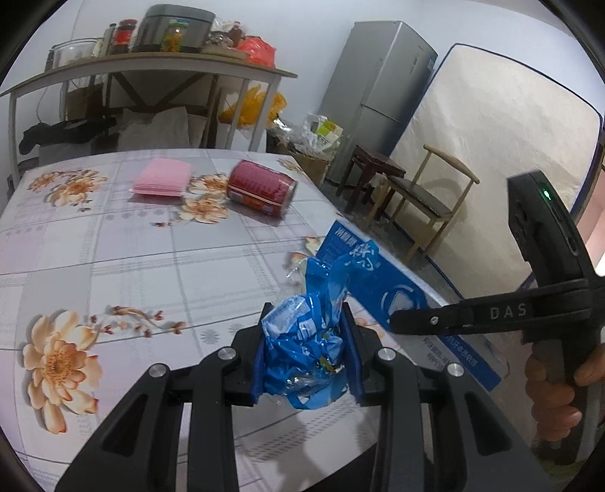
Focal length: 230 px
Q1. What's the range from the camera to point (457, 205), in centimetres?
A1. 119.9

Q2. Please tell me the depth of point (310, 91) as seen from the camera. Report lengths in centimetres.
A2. 180.7

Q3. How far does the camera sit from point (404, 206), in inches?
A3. 64.9

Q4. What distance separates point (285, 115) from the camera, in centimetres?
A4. 188.9

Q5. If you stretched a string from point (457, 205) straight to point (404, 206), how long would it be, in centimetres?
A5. 49.1

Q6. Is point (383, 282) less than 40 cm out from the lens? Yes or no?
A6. Yes.

